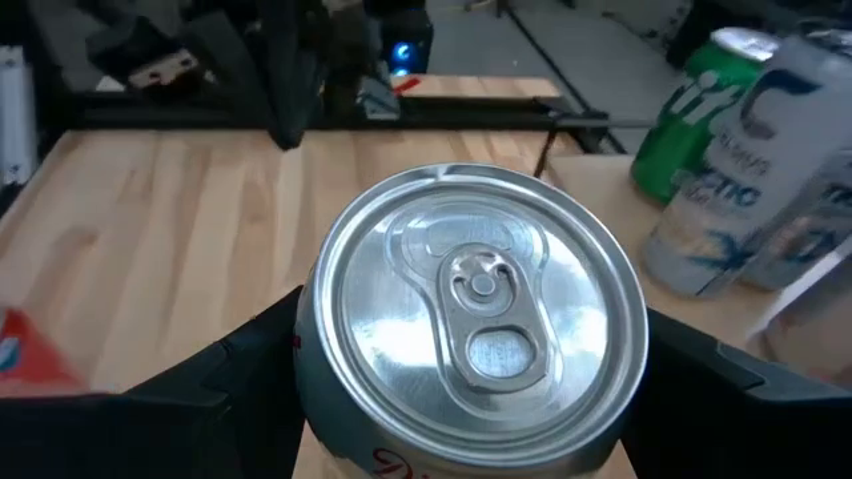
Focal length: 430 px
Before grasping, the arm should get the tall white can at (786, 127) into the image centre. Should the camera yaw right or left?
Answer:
right
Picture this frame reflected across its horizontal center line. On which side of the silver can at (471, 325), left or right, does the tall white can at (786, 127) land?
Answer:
right
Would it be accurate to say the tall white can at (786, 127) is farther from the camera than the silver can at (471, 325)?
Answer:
yes
